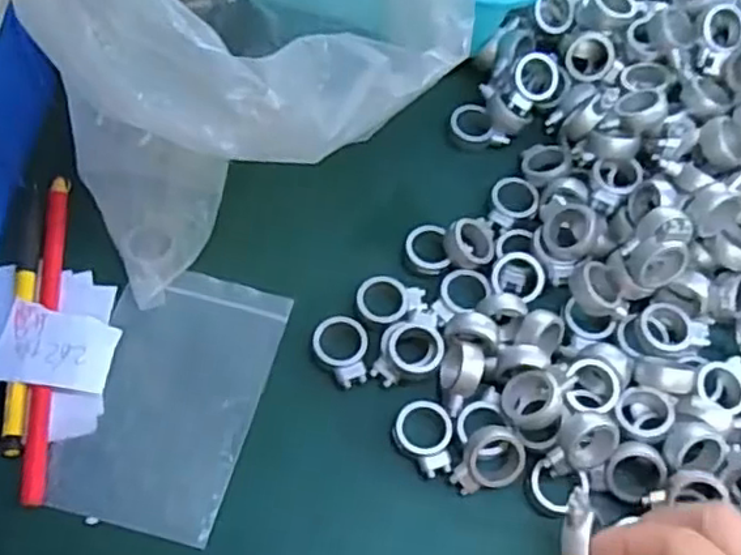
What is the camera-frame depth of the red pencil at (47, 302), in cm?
35.7
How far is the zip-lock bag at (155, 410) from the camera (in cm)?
35.0
